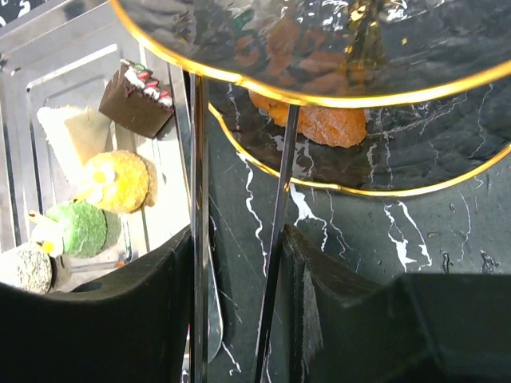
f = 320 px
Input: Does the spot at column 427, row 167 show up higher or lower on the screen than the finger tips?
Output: higher
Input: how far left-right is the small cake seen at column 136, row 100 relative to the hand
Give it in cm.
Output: left 8 centimeters
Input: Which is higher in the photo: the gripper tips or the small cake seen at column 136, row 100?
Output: the small cake seen at column 136, row 100
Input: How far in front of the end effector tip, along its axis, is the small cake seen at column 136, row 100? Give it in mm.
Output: 120 millimeters
